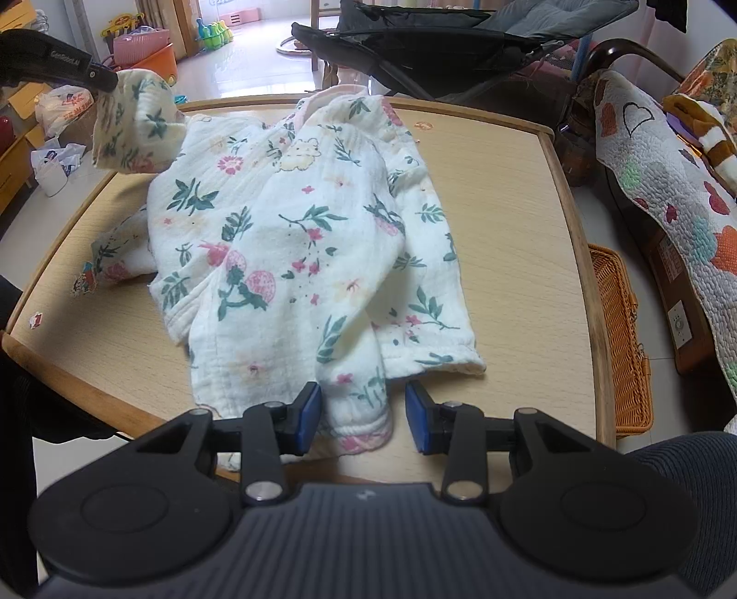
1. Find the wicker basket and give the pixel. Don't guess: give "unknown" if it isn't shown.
[622, 341]
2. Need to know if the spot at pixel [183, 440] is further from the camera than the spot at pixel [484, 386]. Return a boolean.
false
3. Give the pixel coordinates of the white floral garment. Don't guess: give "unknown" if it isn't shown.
[295, 231]
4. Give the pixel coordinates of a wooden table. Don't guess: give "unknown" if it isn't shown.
[516, 240]
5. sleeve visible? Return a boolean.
true
